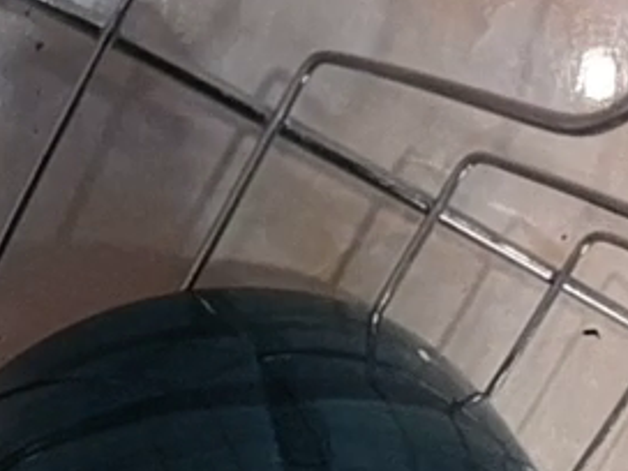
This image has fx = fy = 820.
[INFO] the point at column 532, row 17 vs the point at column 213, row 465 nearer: point at column 213, row 465
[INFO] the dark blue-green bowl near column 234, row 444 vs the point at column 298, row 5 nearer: dark blue-green bowl near column 234, row 444
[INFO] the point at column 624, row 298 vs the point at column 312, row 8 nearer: point at column 312, row 8
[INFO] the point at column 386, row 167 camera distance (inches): 6
